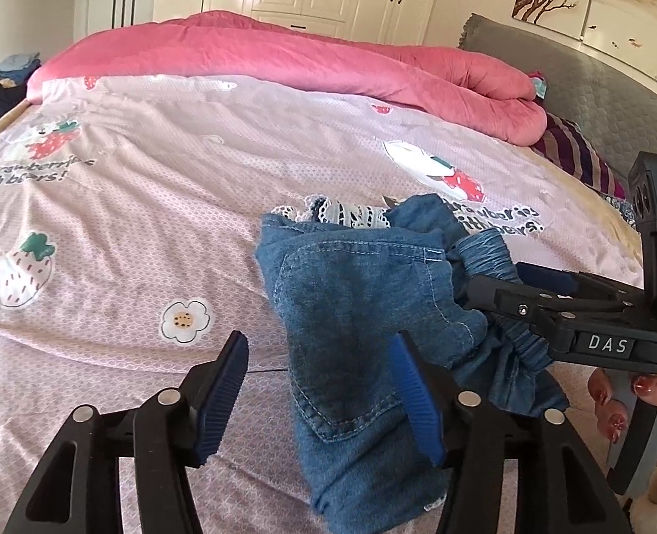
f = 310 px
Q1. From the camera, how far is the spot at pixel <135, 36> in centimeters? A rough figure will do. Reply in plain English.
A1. Somewhere near 48 centimetres.

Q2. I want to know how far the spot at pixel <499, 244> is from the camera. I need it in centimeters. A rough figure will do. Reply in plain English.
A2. Estimated at 18 centimetres.

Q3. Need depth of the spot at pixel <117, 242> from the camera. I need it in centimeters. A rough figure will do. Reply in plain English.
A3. I'd estimate 19 centimetres.

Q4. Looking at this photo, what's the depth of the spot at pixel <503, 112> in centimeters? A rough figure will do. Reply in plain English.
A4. The spot at pixel <503, 112> sits about 80 centimetres away.

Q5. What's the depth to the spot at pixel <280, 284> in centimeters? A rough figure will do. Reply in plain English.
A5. Somewhere near 15 centimetres.

